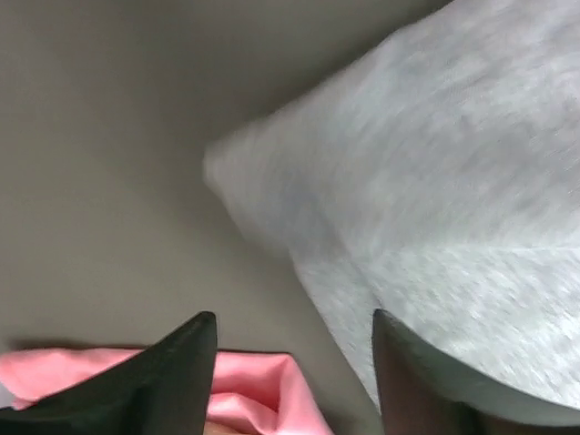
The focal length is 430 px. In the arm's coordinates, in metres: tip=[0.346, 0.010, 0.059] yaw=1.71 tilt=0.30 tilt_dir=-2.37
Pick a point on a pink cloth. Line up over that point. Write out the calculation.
Pink cloth: at (263, 396)
Going straight down, the gripper lands at: (311, 251)
Gap right in the image ~ -0.023 m
Gap up in the image ~ -0.088 m
Image right, in the arm's axes = (cos(yaw), sin(yaw)) = (cos(1.71), sin(1.71)) = (-0.139, 0.990)
Image up, in the arm's axes = (-sin(yaw), cos(yaw)) = (-0.990, -0.139)
Move = gap right * image right + gap up * image up = -0.023 * (-0.139, 0.990) + (-0.088) * (-0.990, -0.139) = (0.090, -0.011) m
Goal = tip + move = (0.346, 0.010) + (0.090, -0.011) = (0.436, -0.001) m
Length of the move = sqrt(0.090**2 + (-0.011)**2) = 0.091 m
Lined up before moving (within 0.02 m)? 0.091 >= 0.02, so no
